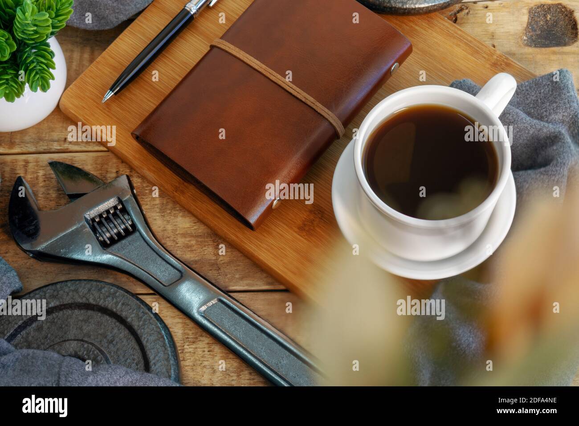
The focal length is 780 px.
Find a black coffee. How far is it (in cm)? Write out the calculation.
Pixel: (430, 163)
Edges: (365, 151), (497, 175)
Apparent size = sqrt((497 - 365)^2 + (175 - 151)^2) = 134 px
Real size ≈ 8.0 cm
Depth = focal length * real size / apparent size = 780 * 8.0 / 134 = 46.6 cm
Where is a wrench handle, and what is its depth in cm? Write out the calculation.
Pixel: (242, 331)
Edges: (175, 283), (316, 384)
Apparent size = sqrt((316 - 175)^2 + (384 - 283)^2) = 173 px
Real size ≈ 11.6 cm
Depth = focal length * real size / apparent size = 780 * 11.6 / 173 = 52.3 cm
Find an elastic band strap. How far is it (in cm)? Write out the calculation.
Pixel: (281, 83)
Edges: (215, 39), (344, 130)
Apparent size = sqrt((344 - 215)^2 + (130 - 39)^2) = 158 px
Real size ≈ 10.4 cm
Depth = focal length * real size / apparent size = 780 * 10.4 / 158 = 51.3 cm
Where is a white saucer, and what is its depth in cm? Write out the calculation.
Pixel: (408, 266)
Edges: (333, 210), (497, 247)
Apparent size = sqrt((497 - 333)^2 + (247 - 210)^2) = 168 px
Real size ≈ 10.4 cm
Depth = focal length * real size / apparent size = 780 * 10.4 / 168 = 48.3 cm
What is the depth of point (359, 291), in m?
0.519
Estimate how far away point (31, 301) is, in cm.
52.7
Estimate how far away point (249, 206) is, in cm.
50.2
